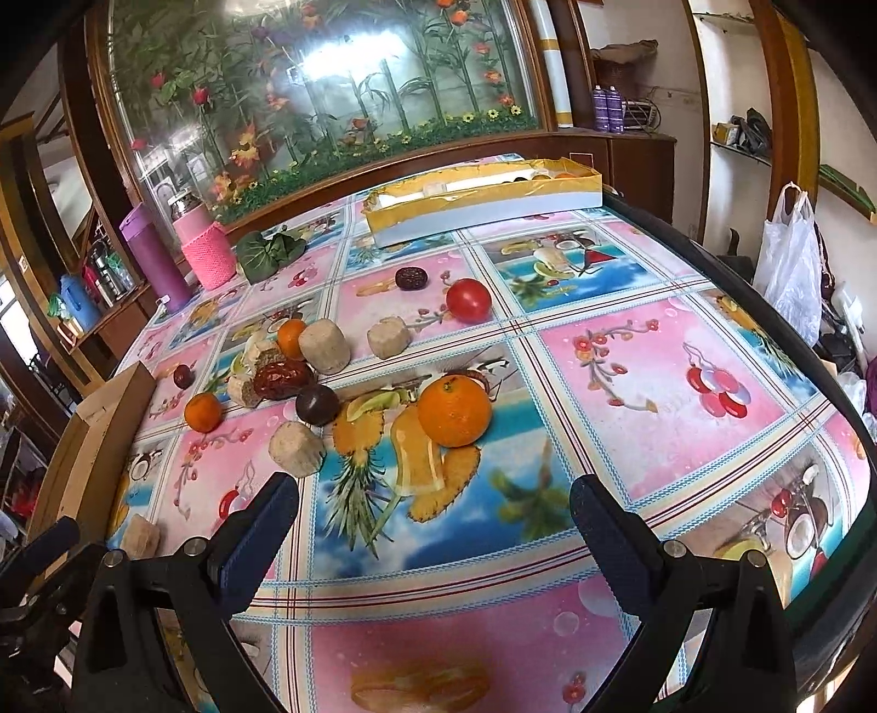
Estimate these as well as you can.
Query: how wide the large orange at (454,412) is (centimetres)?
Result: 3.6 centimetres.
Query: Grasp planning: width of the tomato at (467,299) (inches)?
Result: 1.3 inches.
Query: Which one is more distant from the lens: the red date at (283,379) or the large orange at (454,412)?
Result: The red date.
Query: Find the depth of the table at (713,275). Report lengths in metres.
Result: 0.206 metres.
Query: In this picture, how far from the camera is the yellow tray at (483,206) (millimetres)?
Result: 337 millimetres.
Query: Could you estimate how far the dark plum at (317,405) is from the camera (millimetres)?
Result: 190 millimetres.
